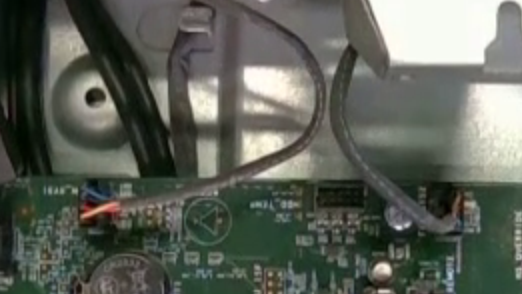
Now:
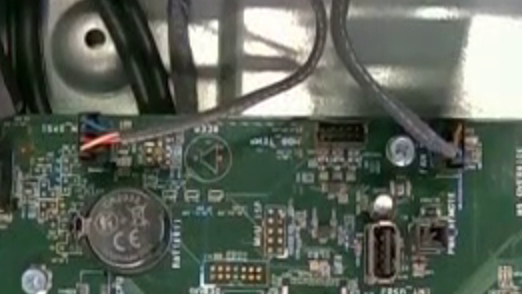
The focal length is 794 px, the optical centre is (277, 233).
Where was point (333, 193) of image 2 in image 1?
[332, 256]
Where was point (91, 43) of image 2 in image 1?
[91, 101]
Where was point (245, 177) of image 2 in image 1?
[244, 239]
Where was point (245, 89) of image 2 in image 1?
[244, 150]
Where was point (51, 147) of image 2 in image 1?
[51, 209]
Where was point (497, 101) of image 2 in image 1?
[495, 160]
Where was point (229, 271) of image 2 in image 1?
out of view
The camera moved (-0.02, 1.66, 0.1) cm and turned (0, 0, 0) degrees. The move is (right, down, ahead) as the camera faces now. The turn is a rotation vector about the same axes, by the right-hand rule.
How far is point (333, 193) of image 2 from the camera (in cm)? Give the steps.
Match in image 1: (332, 256)
Lens distortion: small
Corrected for the turn = (332, 256) rotated by (0, 0, 0) degrees = (332, 256)
Disparity in y = 256 − 193 = 63 px
Pixels from centre = 256 − 233 = 23 px
Depth = (focal length × move down − pixels from centre × move ahead) / disparity = (794 × 1.66 − 23 × 0.1) / 63 = (1318.04 − 2.3) / 63 = 1315.74 / 63 = 20.9 cm
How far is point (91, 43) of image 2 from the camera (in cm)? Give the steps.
Match in image 1: (91, 101)
Lens distortion: small
Corrected for the turn = (91, 101) rotated by (0, 0, 0) degrees = (91, 101)
Disparity in y = 101 − 43 = 58 px
Pixels from centre = 101 − 233 = -132 px
Depth = (focal length × move down − pixels from centre × move ahead) / disparity = (794 × 1.66 − (-132) × 0.1) / 58 = (1318.04 − (-13.2)) / 58 = 1331.24 / 58 = 23.0 cm
